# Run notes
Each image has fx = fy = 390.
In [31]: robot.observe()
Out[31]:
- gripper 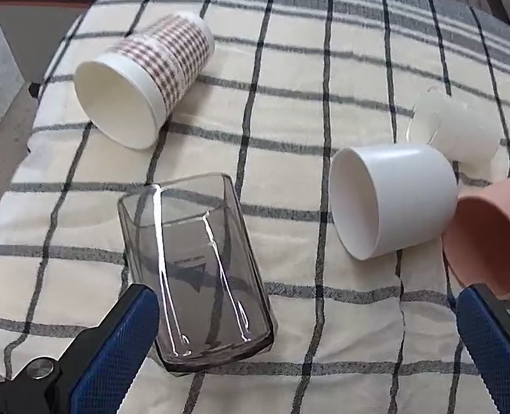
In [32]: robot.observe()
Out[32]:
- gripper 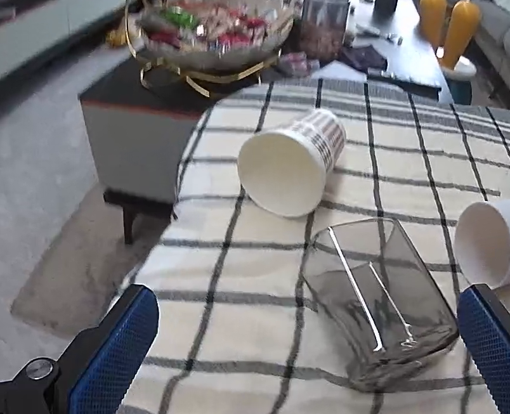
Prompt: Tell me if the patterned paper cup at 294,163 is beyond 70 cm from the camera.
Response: No.

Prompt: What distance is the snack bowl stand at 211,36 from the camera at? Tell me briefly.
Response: Estimated at 62.8 cm.

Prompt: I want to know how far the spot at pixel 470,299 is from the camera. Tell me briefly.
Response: About 9.7 cm.

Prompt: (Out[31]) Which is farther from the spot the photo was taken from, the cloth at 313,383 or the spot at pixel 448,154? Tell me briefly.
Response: the spot at pixel 448,154

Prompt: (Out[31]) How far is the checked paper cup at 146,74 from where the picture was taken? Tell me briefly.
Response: Roughly 22.6 cm.

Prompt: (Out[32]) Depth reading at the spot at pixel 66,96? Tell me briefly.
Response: Looks like 150.0 cm.

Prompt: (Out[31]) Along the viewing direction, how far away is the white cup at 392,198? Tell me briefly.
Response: 20.1 cm or so.

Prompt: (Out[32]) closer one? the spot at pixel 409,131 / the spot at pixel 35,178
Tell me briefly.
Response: The spot at pixel 409,131 is in front.

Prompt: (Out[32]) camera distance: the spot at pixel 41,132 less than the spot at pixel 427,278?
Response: No.

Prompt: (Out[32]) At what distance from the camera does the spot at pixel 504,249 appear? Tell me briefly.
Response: Maybe 23.9 cm.

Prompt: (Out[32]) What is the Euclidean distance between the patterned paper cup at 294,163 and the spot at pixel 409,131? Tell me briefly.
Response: They're about 21.1 cm apart.

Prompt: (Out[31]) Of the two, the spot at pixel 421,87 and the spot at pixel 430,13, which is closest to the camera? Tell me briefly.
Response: I'd say the spot at pixel 421,87.

